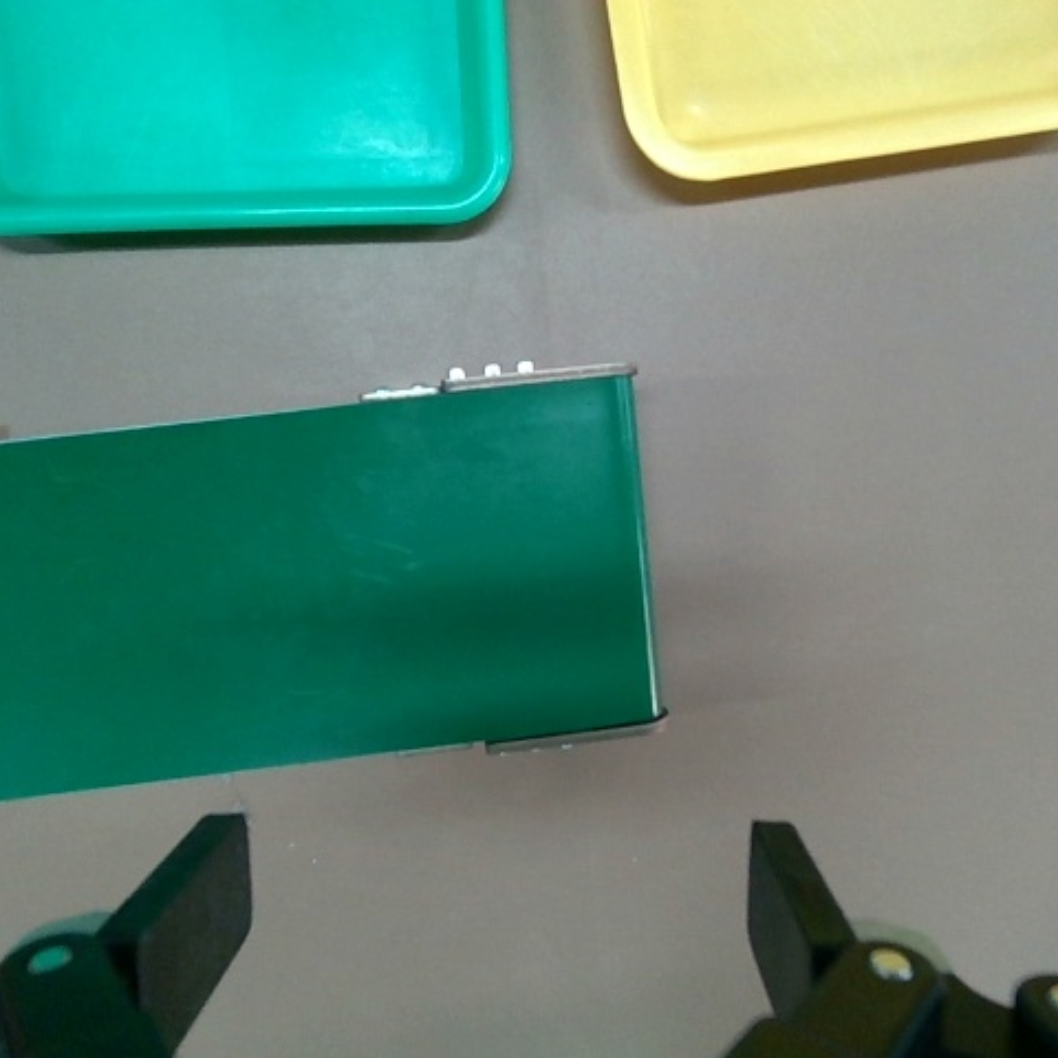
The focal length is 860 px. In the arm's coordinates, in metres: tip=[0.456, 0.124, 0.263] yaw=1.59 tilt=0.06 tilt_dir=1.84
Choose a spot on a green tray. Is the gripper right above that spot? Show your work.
Green tray: pixel (65, 115)
Spot straight below the gripper: (505, 626)
Offset right in the picture ≈ -0.197 m
Offset up in the picture ≈ 0.229 m
Picture right, in the arm's axes = (cos(yaw), sin(yaw)) = (cos(1.59), sin(1.59)) = (-0.019, 1.000)
Picture up, in the arm's axes = (-sin(yaw), cos(yaw)) = (-1.000, -0.019)
Move = offset right · picture right + offset up · picture up = -0.197 · (-0.019, 1.000) + 0.229 · (-1.000, -0.019) = (-0.225, -0.201) m
Goal = tip + move = (0.456, 0.124) + (-0.225, -0.201) = (0.231, -0.077) m
Length of the move = √((-0.225)² + (-0.201)²) = 0.302 m
Lined up (within 0.02 m)? 0.302 ≥ 0.02, so no
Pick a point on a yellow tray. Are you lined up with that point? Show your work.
Yellow tray: pixel (737, 87)
Spot straight below the gripper: (505, 626)
Offset right in the picture ≈ 0.114 m
Offset up in the picture ≈ 0.245 m
Picture right, in the arm's axes = (cos(yaw), sin(yaw)) = (cos(1.59), sin(1.59)) = (-0.019, 1.000)
Picture up, in the arm's axes = (-sin(yaw), cos(yaw)) = (-1.000, -0.019)
Move = offset right · picture right + offset up · picture up = 0.114 · (-0.019, 1.000) + 0.245 · (-1.000, -0.019) = (-0.247, 0.109) m
Goal = tip + move = (0.456, 0.124) + (-0.247, 0.109) = (0.209, 0.233) m
Length of the move = √((-0.247)² + 0.109²) = 0.270 m
Lined up (within 0.02 m)? 0.270 ≥ 0.02, so no
